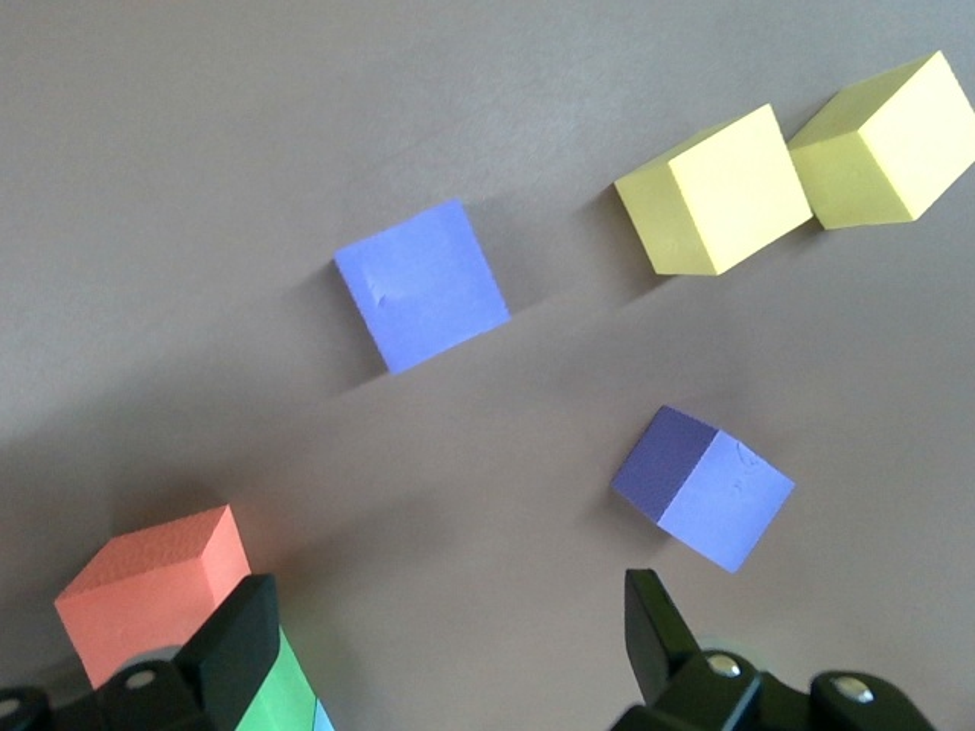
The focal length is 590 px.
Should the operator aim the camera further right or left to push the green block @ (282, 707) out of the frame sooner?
right
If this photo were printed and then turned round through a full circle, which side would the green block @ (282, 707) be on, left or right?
left
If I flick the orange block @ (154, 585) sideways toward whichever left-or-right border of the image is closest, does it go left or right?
left
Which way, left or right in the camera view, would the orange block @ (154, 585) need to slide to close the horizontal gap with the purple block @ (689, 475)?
right
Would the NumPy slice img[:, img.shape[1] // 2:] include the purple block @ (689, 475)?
yes
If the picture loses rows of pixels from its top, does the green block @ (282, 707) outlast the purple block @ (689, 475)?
yes
